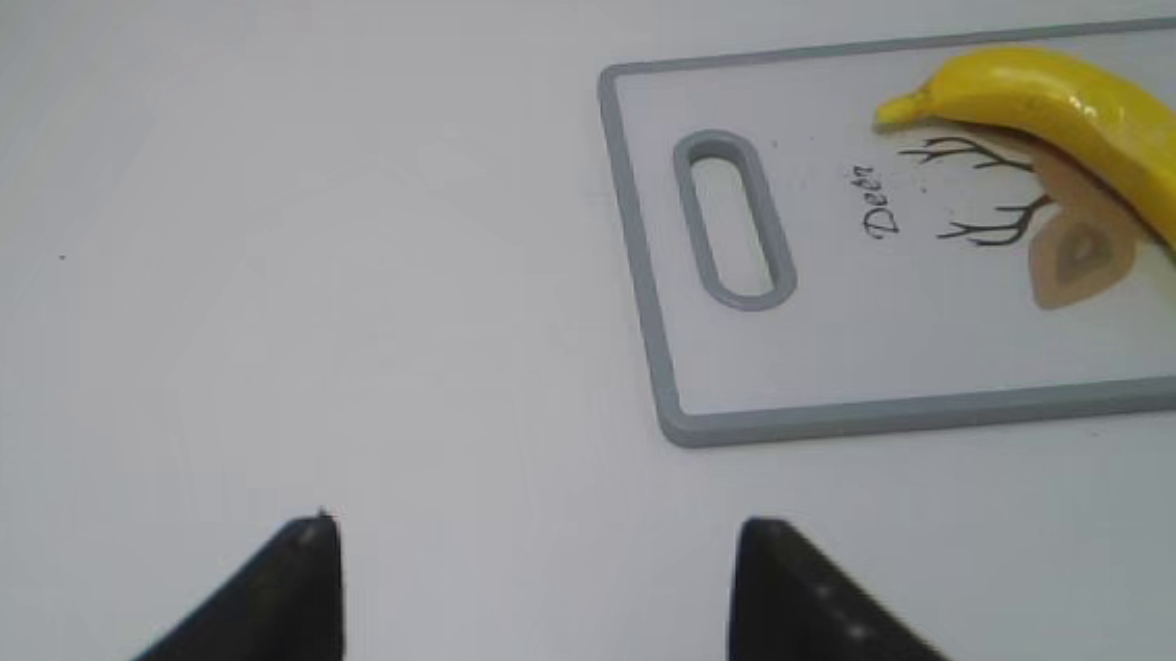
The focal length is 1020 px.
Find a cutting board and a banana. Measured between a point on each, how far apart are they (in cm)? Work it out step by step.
Cutting board: at (938, 292), depth ≈ 41.8 cm
Banana: at (1044, 94), depth ≈ 45.1 cm
Difference in the image plane ≈ 10.6 cm
Depth difference = 45.1 − 41.8 = 3.3 cm
Total distance = √(difference in the image plane² + depth difference²) = √(10.6² + 3.3²) = 11.1 cm
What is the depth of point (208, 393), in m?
0.41
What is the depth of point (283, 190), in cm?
48.7
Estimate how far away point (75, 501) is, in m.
0.38
